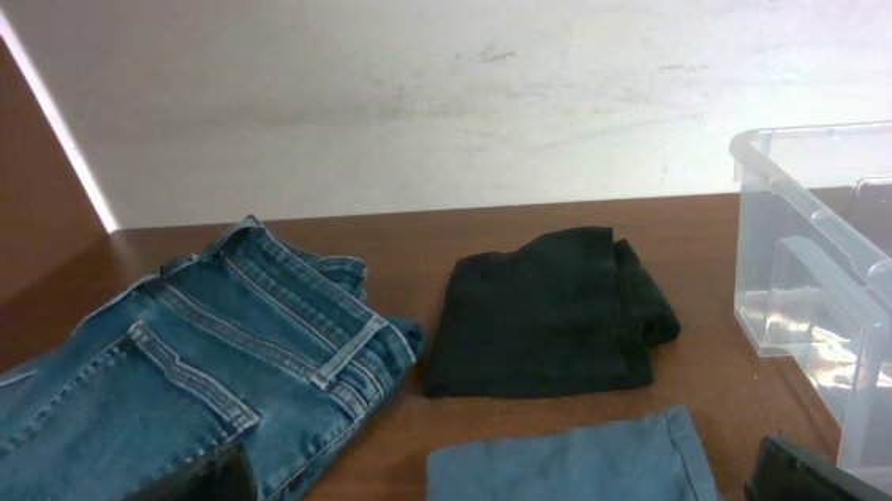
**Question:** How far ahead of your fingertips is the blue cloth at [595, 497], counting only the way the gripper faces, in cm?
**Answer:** The approach depth from the fingertips to the blue cloth at [595, 497] is about 9.9 cm.

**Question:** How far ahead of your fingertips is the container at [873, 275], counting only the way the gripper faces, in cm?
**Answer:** The approach depth from the fingertips to the container at [873, 275] is about 12.4 cm.

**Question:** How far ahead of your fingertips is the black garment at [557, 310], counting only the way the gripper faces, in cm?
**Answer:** The approach depth from the fingertips to the black garment at [557, 310] is about 28.1 cm.

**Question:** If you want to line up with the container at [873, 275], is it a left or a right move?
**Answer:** The container at [873, 275] is positioned to the gripper's right.

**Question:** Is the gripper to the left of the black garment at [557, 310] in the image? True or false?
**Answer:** true

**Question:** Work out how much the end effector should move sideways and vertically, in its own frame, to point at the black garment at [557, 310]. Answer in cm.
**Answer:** The alignment correction needed for the black garment at [557, 310] in the gripper's own frame is 3.8 cm right and 12.1 cm down.

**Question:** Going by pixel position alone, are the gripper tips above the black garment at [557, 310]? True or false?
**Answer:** False.

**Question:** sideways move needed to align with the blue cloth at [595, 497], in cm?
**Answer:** The sideways correction needed to align the end effector with the blue cloth at [595, 497] is 4.1 cm right.

